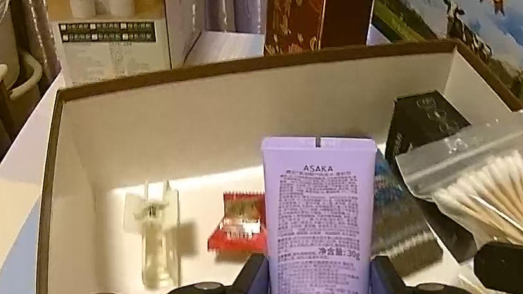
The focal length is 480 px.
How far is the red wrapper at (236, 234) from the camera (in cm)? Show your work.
Physical span ≈ 5.4 cm
Endpoints: (236, 192), (236, 261)
Span in the image = 261 - 192 = 69 px
Depth = focal length × physical span / span in the image = 480 × 5.4 / 69 = 37.6 cm
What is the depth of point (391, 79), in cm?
39.9
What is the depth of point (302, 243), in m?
0.152
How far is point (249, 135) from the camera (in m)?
0.387
